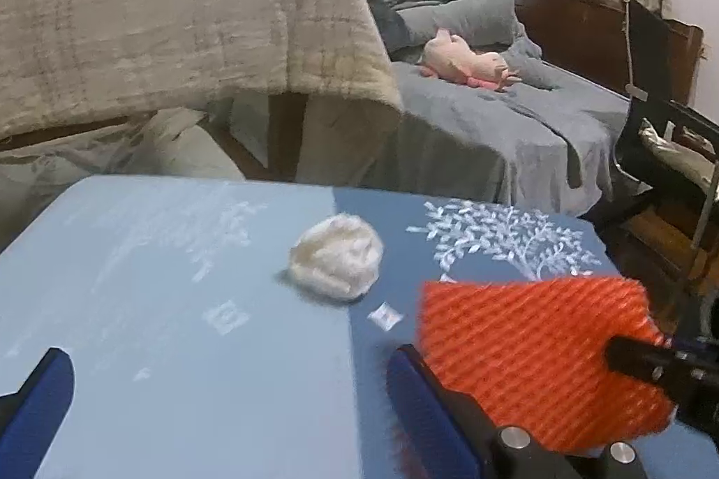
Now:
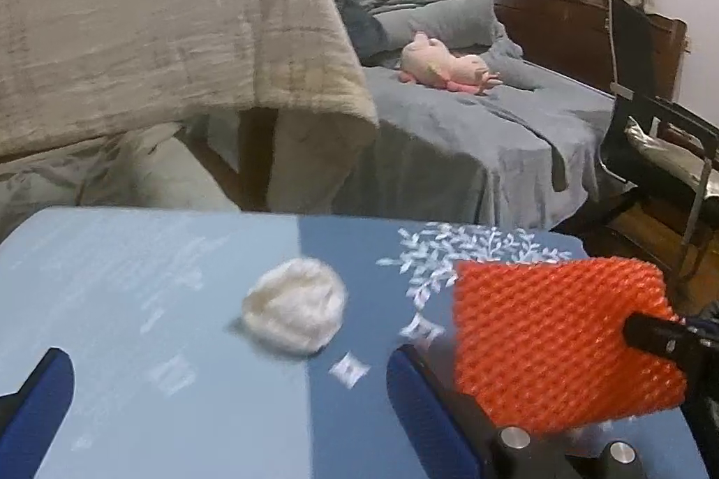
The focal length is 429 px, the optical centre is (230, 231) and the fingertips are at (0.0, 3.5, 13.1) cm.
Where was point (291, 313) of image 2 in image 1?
[335, 261]
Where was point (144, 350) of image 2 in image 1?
[195, 297]
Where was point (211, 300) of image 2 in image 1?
[257, 255]
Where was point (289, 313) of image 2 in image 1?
[333, 262]
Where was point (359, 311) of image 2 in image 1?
[391, 268]
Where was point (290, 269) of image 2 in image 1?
[334, 223]
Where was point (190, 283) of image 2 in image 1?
[238, 240]
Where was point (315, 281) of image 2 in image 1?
[356, 234]
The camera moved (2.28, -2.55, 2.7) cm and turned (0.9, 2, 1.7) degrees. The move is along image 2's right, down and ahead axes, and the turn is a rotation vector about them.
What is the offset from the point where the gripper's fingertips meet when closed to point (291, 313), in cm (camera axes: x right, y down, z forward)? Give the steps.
Same point in image 1: (335, 261)
Lens distortion: small
Corrected for the turn = (335, 261) rotated by (-0.9, -2, -1.7) degrees = (320, 265)
Shift in y = 265 - 313 = -48 px
Pixels from centre = 265 - 231 = 34 px
Depth = (focal length * move down - pixels from centre * move ahead) / shift = (429 * (-2.55) - 34 * 2.7) / (-48) = (-1093.95 - 91.8) / (-48) = -1185.75 / (-48) = 24.7 cm
Right of the camera = (x - centre x) * depth / focal length = (291 - 230) * 24.7 / 429 = 3.5 cm
Down from the camera = (y - centre y) * depth / focal length = (313 - 231) * 24.7 / 429 = 4.7 cm
From the fingertips = (right, down, depth) - fingertips = (3.5, 4.7, 24.7) - (0.0, 3.5, 13.1) = (3.5, 1.2, 11.6) cm
Would the fingertips close on that exact spot? no
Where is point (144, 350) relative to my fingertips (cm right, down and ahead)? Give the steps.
Same point in image 1: (195, 297)
Lens distortion: too large to triangulate
Depth by eye ≈ 25.8 cm
Right of the camera ≈ -5.3 cm
Down from the camera ≈ 7.4 cm
From the fingertips = (right, down, depth) - fingertips = (-5.3, 7.4, 25.8) - (0.0, 3.5, 13.1) = (-5.3, 3.9, 12.7) cm
Would the fingertips close on that exact spot? no
